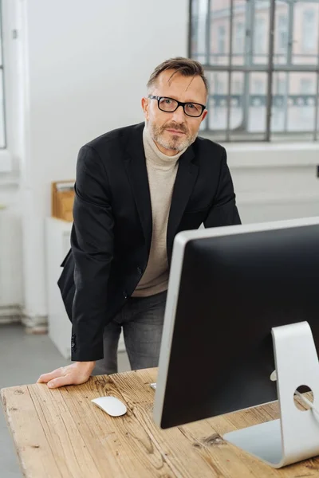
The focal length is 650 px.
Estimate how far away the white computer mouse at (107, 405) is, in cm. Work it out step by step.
Edges: (91, 400), (126, 411)
Real size ≈ 9.0 cm
Size in pixels = sqrt((126 - 91)^2 + (411 - 400)^2) = 37 px
Depth = focal length * real size / size in pixels = 650 * 9.0 / 37 = 158.1 cm
